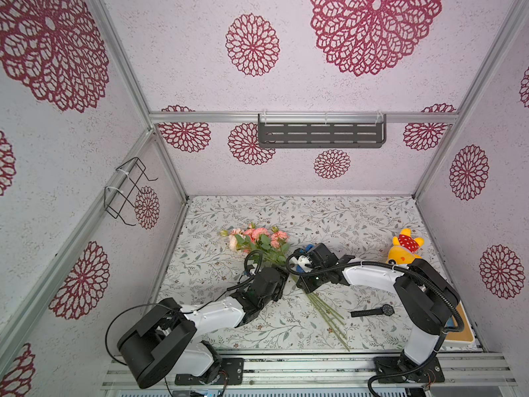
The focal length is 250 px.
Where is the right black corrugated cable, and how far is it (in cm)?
(401, 267), 54.3 cm
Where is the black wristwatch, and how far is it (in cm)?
(388, 310), 87.1 cm
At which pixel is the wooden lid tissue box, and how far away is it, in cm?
(465, 338), 76.5 cm
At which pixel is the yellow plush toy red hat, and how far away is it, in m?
(405, 248), 0.964 m
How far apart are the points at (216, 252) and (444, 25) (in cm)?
110.4
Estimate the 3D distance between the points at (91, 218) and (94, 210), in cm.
3.2
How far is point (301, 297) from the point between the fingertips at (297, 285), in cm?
4.8
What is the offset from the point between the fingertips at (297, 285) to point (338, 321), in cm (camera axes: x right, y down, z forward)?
13.8, 10.4, -7.4
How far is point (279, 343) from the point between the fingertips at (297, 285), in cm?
20.1
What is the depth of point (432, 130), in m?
1.019
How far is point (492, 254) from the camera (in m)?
0.831
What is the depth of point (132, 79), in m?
0.830
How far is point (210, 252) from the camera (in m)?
1.033
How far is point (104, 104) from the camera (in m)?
0.744
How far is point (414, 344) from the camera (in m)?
0.607
